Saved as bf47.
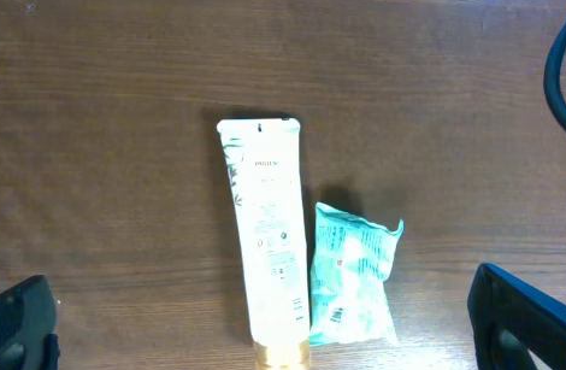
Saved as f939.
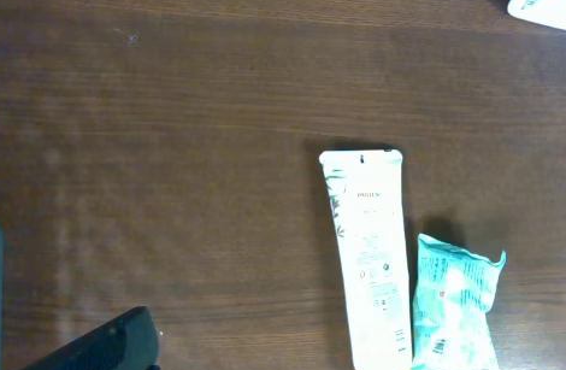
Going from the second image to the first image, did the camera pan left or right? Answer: Right
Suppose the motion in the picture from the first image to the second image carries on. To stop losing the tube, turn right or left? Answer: Right
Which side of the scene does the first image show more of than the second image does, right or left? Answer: Right
